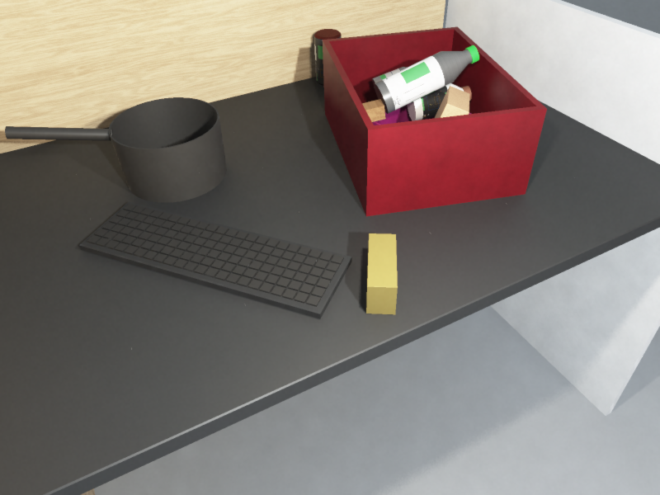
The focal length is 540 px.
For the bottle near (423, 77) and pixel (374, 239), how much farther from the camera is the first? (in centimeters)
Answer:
The gap is 16.9cm.
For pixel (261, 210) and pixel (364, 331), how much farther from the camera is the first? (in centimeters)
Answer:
The gap is 21.9cm.
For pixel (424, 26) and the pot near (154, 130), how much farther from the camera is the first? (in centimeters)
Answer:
The gap is 38.1cm.
